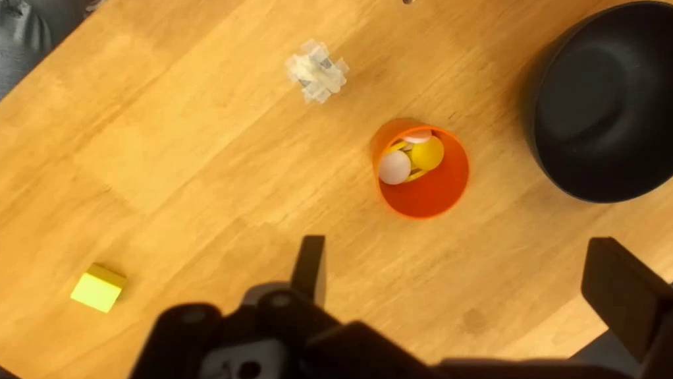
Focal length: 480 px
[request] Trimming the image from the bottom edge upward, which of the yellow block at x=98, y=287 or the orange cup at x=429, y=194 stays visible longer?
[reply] the orange cup
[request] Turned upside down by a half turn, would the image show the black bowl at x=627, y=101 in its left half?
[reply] yes
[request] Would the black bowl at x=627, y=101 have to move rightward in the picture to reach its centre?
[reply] no
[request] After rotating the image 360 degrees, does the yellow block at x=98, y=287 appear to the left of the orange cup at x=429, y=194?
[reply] yes
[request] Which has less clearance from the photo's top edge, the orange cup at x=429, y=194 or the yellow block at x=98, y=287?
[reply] the orange cup
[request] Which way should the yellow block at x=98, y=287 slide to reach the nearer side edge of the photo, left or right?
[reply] left
